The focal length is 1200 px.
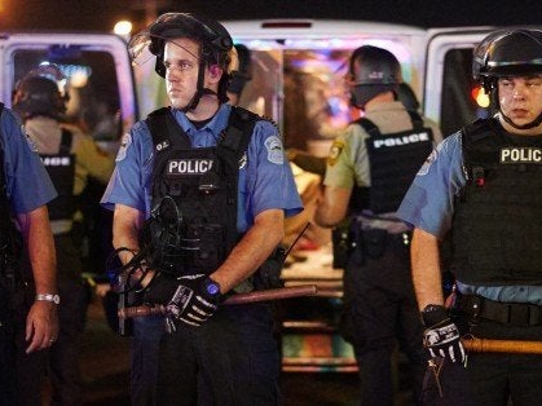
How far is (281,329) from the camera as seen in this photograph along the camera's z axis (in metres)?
6.57

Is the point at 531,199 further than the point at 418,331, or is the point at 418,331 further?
the point at 418,331

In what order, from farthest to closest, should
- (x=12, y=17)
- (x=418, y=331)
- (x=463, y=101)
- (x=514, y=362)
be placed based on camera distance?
(x=12, y=17) → (x=463, y=101) → (x=418, y=331) → (x=514, y=362)

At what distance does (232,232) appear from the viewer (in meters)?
4.28

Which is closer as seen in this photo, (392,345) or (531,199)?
(531,199)

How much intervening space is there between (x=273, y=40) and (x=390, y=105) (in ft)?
5.37

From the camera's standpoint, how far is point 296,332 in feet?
25.3

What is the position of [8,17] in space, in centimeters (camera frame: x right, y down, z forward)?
(-358, -253, 1649)

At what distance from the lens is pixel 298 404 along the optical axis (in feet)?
23.6

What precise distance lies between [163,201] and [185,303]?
1.37 ft

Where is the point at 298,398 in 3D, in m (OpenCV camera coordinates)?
(0.17, 1.19, 7.31)

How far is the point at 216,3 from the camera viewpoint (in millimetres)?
16942

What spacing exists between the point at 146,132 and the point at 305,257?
521 centimetres

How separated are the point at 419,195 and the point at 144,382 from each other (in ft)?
3.88

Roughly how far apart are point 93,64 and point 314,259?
91.2 inches

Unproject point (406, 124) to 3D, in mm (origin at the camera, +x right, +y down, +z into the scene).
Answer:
(702, -405, 6187)

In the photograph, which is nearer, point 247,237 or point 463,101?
point 247,237

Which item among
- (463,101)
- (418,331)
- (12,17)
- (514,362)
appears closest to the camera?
(514,362)

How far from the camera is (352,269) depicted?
617 centimetres

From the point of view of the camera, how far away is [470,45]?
7400 mm

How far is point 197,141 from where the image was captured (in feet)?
14.4

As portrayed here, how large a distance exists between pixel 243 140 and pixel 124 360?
452 centimetres

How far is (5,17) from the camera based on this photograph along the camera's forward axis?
54.0 ft
